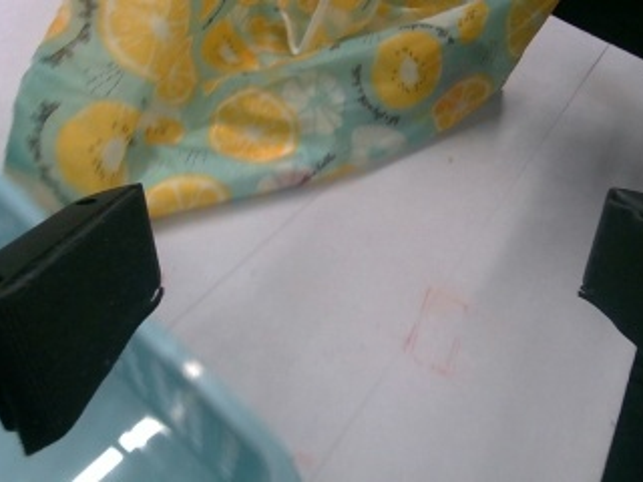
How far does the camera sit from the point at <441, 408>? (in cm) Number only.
20.5

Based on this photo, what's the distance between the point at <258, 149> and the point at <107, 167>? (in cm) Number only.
7.9

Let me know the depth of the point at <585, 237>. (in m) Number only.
0.283

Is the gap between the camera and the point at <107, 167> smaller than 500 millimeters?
Yes

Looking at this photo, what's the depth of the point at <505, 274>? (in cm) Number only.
25.6

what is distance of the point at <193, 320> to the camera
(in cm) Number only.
21.0

